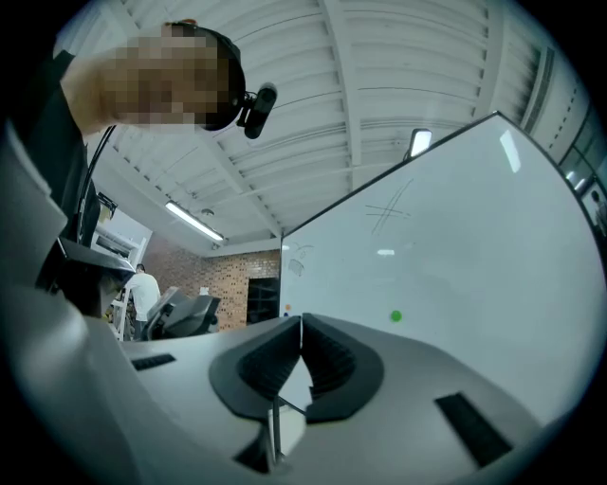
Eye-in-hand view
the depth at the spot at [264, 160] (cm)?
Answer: 170.4 cm
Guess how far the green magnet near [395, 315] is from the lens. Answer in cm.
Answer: 32.5 cm
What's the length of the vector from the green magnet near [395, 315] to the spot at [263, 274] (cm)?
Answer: 293.6 cm
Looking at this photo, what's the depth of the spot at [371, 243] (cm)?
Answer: 45.4 cm
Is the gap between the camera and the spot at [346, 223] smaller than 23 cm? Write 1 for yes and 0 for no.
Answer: 0
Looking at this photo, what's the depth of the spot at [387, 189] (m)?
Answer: 0.457 m
